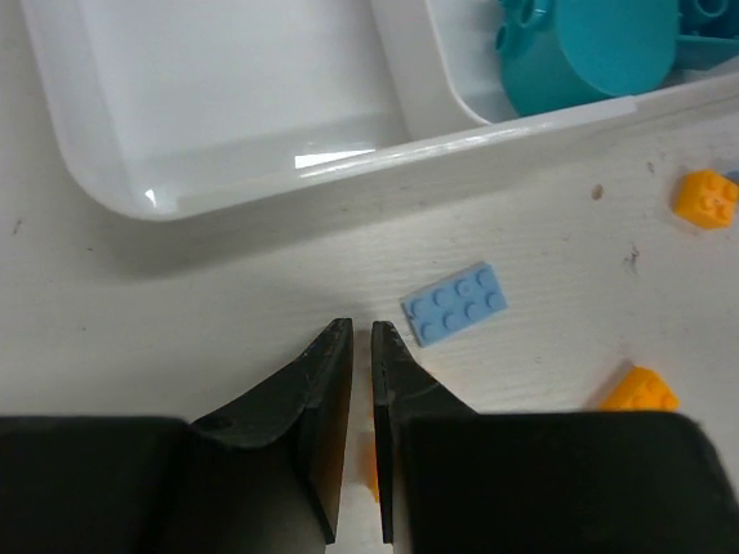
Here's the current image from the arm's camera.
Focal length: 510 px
What's the depth to the spot at (x=366, y=67)? [metres]
0.156
Looking at this photo, is the spot at (x=597, y=197) farther from the camera than the spot at (x=67, y=548)?
yes
Depth reading at the spot at (x=351, y=546)? [metres]
0.155
What's the camera depth reading for the spot at (x=43, y=345)? [metres]
0.140
From where the camera sits, does the spot at (x=418, y=107) lie nearer than the spot at (x=270, y=441)?
no
Give the 3D distance separating the spot at (x=67, y=548) and the spot at (x=418, y=107). [metres]
0.135
